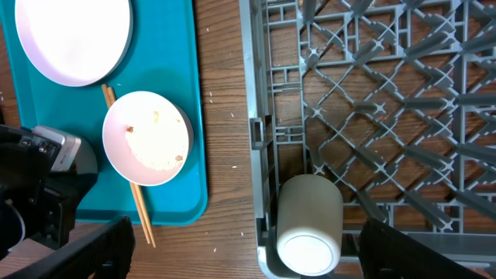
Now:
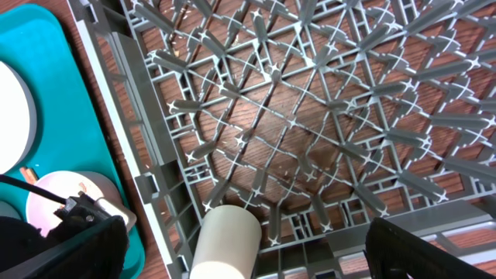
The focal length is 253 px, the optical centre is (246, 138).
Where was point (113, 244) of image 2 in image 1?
on the gripper
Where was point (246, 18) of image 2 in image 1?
out of view
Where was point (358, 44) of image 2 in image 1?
out of view
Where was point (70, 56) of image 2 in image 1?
out of view
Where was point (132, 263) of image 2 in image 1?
[189, 207]
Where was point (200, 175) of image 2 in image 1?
[291, 138]
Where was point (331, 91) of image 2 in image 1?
[466, 84]
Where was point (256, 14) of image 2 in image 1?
out of view
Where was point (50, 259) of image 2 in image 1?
on the gripper
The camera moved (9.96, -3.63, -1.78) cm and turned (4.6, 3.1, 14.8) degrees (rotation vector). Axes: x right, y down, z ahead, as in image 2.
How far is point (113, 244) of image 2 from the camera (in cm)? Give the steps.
Match in image 1: it moves with the camera, so can't triangulate
Depth by eye ≈ 8.7 cm
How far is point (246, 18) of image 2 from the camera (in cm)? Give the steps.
Match in image 1: out of view, so can't triangulate
Depth by eye ≈ 31.0 cm
